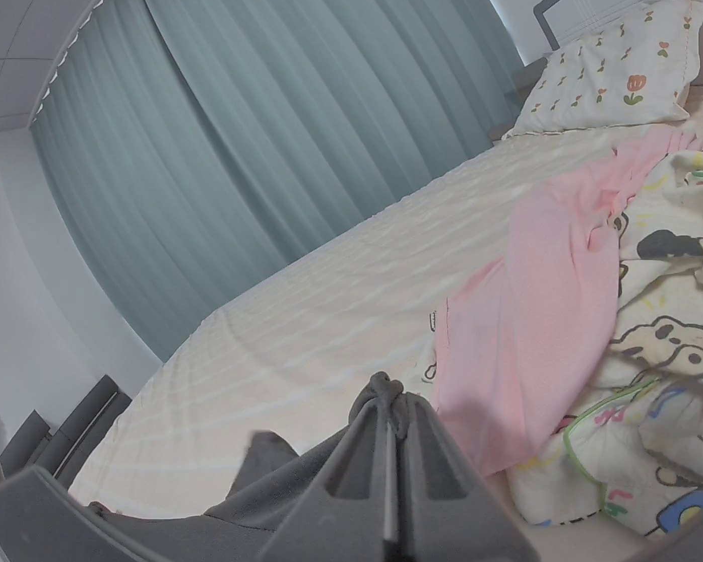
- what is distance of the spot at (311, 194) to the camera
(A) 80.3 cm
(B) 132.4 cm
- B
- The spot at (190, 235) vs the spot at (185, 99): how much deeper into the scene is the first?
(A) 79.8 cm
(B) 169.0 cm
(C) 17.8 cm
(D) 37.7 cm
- D
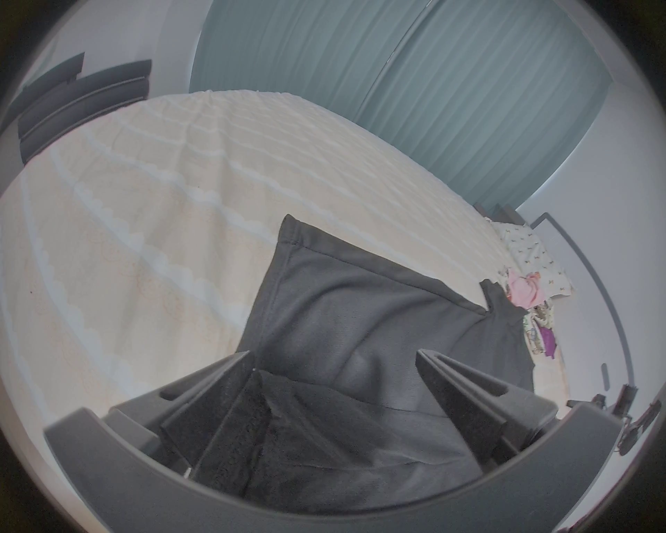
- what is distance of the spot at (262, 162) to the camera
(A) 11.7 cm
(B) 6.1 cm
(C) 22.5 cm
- C
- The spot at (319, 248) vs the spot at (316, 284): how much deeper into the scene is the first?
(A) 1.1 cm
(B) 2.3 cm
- B
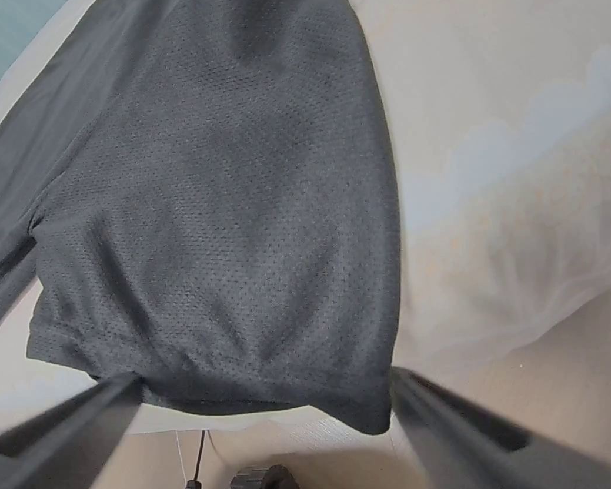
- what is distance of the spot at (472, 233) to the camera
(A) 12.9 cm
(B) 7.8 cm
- B
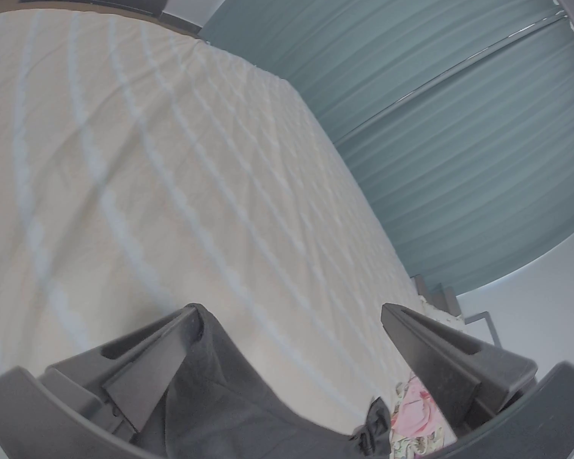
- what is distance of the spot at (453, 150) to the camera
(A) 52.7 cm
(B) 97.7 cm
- B
